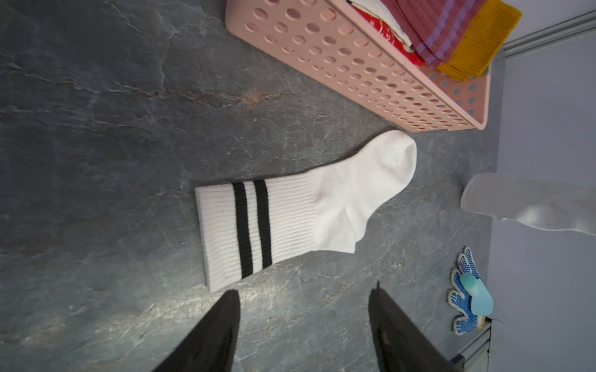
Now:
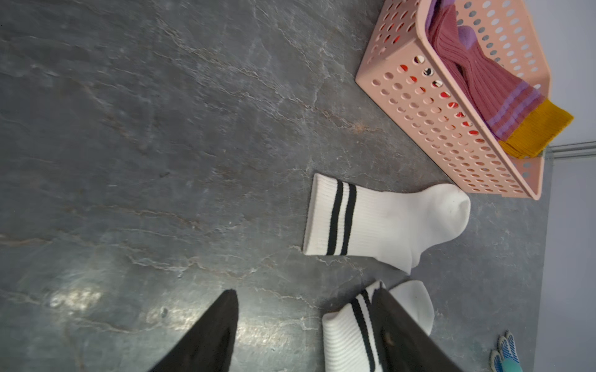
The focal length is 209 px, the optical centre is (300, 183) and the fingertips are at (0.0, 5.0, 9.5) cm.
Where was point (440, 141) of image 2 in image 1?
[367, 88]
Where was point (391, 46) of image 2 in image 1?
out of view
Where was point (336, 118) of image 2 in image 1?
[211, 97]
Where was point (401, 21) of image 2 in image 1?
out of view
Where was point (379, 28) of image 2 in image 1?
out of view
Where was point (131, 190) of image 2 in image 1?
out of view
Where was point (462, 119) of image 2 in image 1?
[381, 58]
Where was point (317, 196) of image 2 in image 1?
[205, 218]
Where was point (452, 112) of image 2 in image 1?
[366, 52]
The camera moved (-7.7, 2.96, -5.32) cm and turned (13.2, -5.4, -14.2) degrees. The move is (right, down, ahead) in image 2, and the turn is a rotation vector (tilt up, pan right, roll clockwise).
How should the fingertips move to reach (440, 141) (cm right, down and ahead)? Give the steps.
In image 1: (367, 88)
Lens distortion: small
Corrected for the turn = (367, 88) rotated by (-13.2, 5.4, 14.2) degrees = (399, 159)
Shift in x = 399 - 440 = -41 px
Pixels from centre = 399 - 300 = 99 px
Depth = (focal length × move right - pixels from centre × move ahead) / shift = (209 × (-7.7) - 99 × (-5.32)) / (-41) = (-1609.3 - (-526.68)) / (-41) = -1082.62 / (-41) = 26.4 cm
Right of the camera ≈ 17.8 cm
Down from the camera ≈ -4.9 cm
Offset = (right, down, depth) - fingertips = (17.8, -4.9, 26.4) - (0.0, 5.0, 9.5) = (17.8, -9.9, 16.9) cm
Between the fingers? no
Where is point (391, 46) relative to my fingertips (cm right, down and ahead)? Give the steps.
In image 1: out of view, so can't triangulate
Estimated depth ≈ 18.9 cm
Right of the camera ≈ 8.3 cm
Down from the camera ≈ -11.6 cm
Offset = (right, down, depth) - fingertips = (8.3, -11.6, 18.9) - (0.0, 5.0, 9.5) = (8.3, -16.6, 9.4) cm
Between the fingers? no
